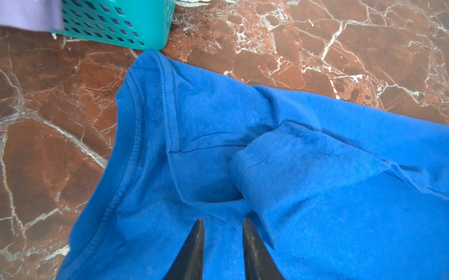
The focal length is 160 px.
Input: Is the gripper more to the left than the blue cloth at column 334, row 171 is?
a. Yes
b. No
Output: a
Input: Is the gripper more to the left than the teal plastic basket at column 130, row 23 is?
a. No
b. Yes
Output: a
Input: If we only count the gripper's forward direction, how far is the blue cloth at column 334, row 171 from the fingertips?
a. 2.7 centimeters
b. 4.1 centimeters
Output: b
Input: Distance from the jaw tips to the teal plastic basket at column 130, row 23 along the approach axis?
a. 2.3 centimeters
b. 6.4 centimeters
c. 3.8 centimeters
d. 10.7 centimeters
Output: d
